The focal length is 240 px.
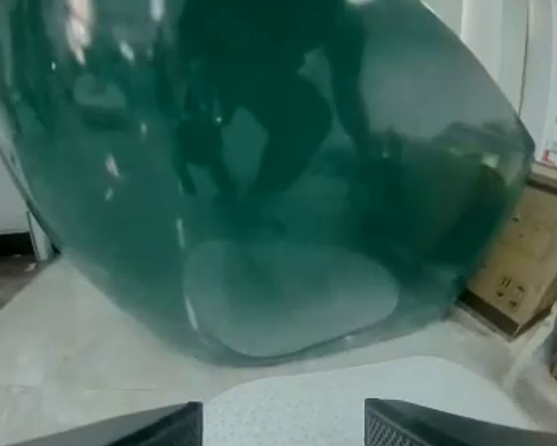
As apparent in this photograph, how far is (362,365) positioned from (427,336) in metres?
0.256

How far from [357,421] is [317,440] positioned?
0.256 feet

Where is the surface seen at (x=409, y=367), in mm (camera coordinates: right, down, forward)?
(284, 292, 405)

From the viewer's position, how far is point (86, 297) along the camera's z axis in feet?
1.707

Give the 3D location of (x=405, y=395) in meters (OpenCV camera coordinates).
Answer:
(0.238, 0.304, 0.331)

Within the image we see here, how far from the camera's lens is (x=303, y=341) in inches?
15.42

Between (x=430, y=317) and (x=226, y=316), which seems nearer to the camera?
(x=226, y=316)

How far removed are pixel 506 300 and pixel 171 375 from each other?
95.2 cm

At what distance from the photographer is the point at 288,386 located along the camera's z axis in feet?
1.128

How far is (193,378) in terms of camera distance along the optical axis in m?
0.340

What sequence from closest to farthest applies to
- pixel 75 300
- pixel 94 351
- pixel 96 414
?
pixel 96 414
pixel 94 351
pixel 75 300

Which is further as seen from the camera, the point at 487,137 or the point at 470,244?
the point at 470,244

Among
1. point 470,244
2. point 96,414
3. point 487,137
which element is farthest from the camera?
point 470,244

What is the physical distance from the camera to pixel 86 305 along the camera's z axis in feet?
1.607

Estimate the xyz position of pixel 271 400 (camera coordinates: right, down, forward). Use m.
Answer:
(-0.013, 0.279, 0.312)

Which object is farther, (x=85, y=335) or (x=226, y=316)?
(x=85, y=335)

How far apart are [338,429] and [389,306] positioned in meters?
0.252

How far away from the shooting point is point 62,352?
0.333 meters

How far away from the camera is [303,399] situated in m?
0.320

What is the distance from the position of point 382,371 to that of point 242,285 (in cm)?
34.6

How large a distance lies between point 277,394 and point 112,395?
0.914ft

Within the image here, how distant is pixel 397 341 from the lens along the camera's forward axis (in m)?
0.494

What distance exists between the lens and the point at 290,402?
31.1 cm
